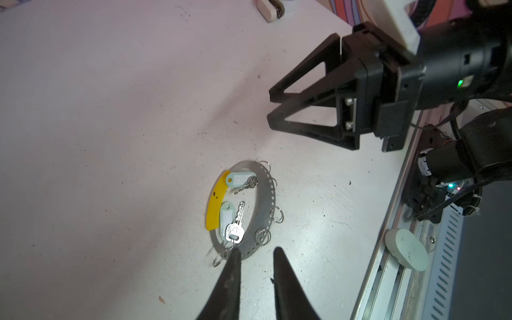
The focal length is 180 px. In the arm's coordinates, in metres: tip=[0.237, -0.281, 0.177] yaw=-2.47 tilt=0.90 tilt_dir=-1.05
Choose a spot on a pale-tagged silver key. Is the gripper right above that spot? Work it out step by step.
Pale-tagged silver key: at (235, 231)
Going straight down, the gripper lands at: (233, 250)
Offset right in the picture ≈ 0.002 m
Offset up in the picture ≈ 0.022 m
Picture right, in the arm's axes = (cos(yaw), sin(yaw)) = (cos(-2.47), sin(-2.47)) = (-0.783, -0.622)
Picture up, in the arm's axes = (-sin(yaw), cos(yaw)) = (0.622, -0.783)
Move = offset right × picture right + offset up × picture up = 0.002 × (-0.783, -0.622) + 0.022 × (0.622, -0.783) = (0.012, -0.018) m
Target = tip + move = (0.237, -0.281) + (0.012, -0.018) = (0.249, -0.299) m
Length of the move = √(0.012² + (-0.018)²) = 0.022 m
Lined up (within 0.02 m)? 0.022 ≥ 0.02, so no
